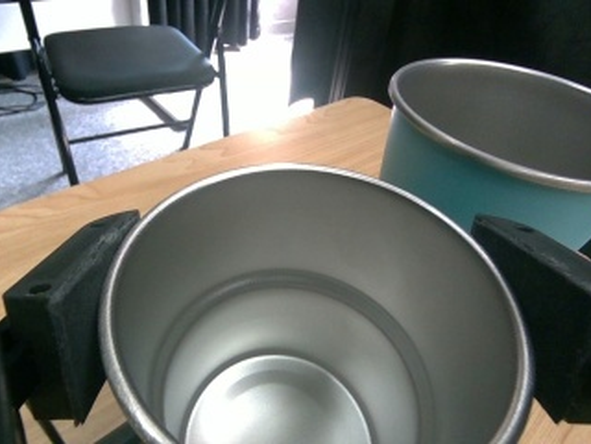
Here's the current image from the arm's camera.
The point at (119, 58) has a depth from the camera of 92.9 centimetres.
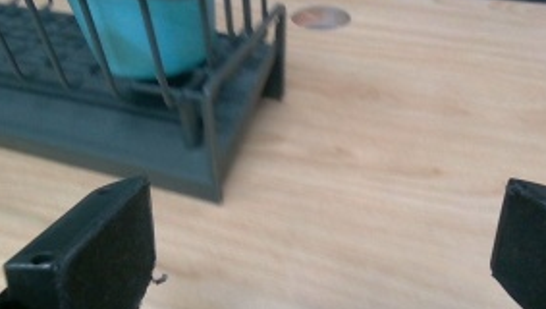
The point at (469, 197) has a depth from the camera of 19.3 centimetres.
